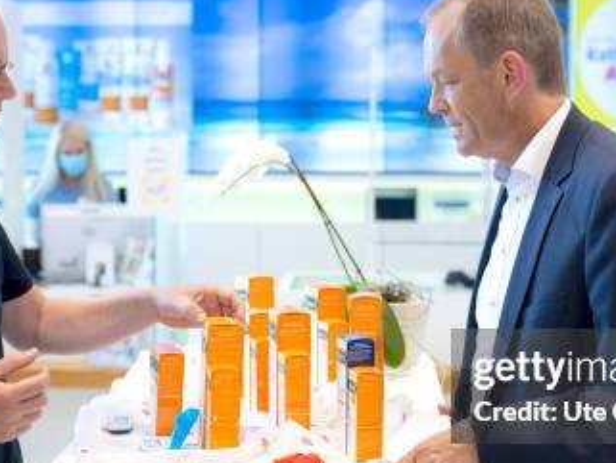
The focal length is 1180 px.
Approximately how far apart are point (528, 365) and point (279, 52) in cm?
562

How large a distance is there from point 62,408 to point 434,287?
1732 millimetres

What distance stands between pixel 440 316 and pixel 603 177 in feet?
10.8

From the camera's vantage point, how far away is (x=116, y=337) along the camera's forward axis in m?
2.47

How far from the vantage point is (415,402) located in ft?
7.89

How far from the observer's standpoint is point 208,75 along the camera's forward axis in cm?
728

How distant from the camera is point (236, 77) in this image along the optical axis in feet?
23.9

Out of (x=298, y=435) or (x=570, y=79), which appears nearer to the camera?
(x=298, y=435)

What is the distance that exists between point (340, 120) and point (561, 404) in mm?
5628

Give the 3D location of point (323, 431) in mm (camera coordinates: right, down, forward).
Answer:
(28, 369, 2179)

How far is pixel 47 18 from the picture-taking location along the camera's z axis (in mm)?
7322

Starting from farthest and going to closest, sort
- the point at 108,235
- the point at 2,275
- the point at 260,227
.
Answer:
1. the point at 260,227
2. the point at 108,235
3. the point at 2,275

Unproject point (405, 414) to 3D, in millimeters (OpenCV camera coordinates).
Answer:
(190, 355, 2291)

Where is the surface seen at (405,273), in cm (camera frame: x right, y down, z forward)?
(46, 20, 552)

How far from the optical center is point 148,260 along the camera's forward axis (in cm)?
556

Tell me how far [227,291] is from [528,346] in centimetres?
85

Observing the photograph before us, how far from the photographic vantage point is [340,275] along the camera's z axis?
5.24 m

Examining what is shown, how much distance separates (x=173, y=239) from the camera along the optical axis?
6.03m

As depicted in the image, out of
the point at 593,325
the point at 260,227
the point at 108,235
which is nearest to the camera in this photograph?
the point at 593,325

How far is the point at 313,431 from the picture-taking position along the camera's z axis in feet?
7.11

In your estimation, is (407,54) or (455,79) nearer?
(455,79)

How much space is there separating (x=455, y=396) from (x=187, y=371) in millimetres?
678

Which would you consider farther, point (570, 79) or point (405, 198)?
point (570, 79)
